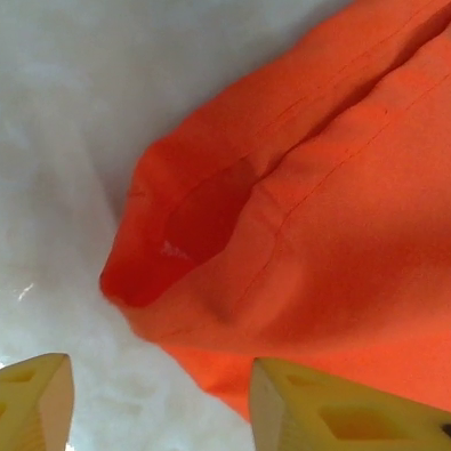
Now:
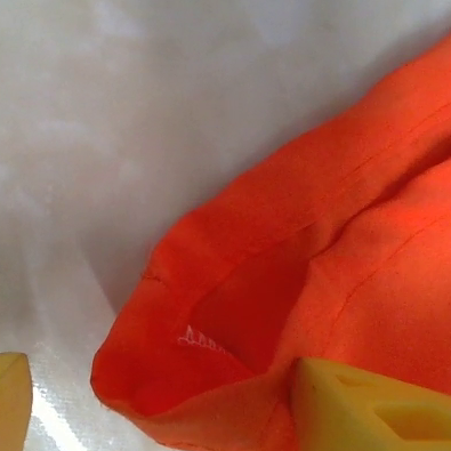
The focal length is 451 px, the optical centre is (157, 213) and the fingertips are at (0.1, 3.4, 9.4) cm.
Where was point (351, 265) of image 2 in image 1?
[288, 188]
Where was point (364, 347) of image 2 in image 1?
[300, 261]
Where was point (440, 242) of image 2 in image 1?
[360, 171]
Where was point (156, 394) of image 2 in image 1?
[141, 290]
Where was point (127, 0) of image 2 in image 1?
out of view
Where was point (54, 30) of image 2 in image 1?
out of view
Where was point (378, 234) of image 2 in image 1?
[307, 166]
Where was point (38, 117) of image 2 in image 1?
[23, 60]
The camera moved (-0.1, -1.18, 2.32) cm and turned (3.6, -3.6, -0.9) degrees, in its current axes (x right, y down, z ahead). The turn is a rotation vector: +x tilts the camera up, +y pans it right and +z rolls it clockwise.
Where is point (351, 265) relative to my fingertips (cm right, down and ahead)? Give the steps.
In image 1: (288, 188)
Lens distortion: small
Without the rotation = (288, 188) rotated by (-3.6, 3.6, 0.9) degrees = (319, 218)
Shift in y = 218 - 265 = -47 px
Pixels from centre = 218 - 213 = 5 px
Depth = (focal length * move down - pixels from centre * move ahead) / shift = (451 * (-1.18) - 5 * 2.32) / (-47) = (-532.18 - 11.6) / (-47) = -543.78 / (-47) = 11.6 cm
Right of the camera = (x - centre x) * depth / focal length = (351 - 157) * 11.6 / 451 = 5.0 cm
Down from the camera = (y - centre y) * depth / focal length = (265 - 213) * 11.6 / 451 = 1.3 cm
Offset = (right, down, depth) - fingertips = (5.0, 1.3, 11.6) - (0.1, 3.4, 9.4) = (4.9, -2.1, 2.2) cm
Between the fingers? no
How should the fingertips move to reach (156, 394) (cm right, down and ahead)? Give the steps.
In image 1: (141, 290)
Lens distortion: small
Without the rotation = (141, 290) rotated by (-3.6, 3.6, 0.9) degrees = (168, 319)
Shift in y = 319 - 394 = -75 px
Pixels from centre = 319 - 213 = 106 px
Depth = (focal length * move down - pixels from centre * move ahead) / shift = (451 * (-1.18) - 106 * 2.32) / (-75) = (-532.18 - 245.92) / (-75) = -778.1 / (-75) = 10.4 cm
Right of the camera = (x - centre x) * depth / focal length = (156 - 157) * 10.4 / 451 = 0.0 cm
Down from the camera = (y - centre y) * depth / focal length = (394 - 213) * 10.4 / 451 = 4.2 cm
Offset = (right, down, depth) - fingertips = (0.0, 4.2, 10.4) - (0.1, 3.4, 9.4) = (-0.1, 0.8, 1.0) cm
Between the fingers? maybe
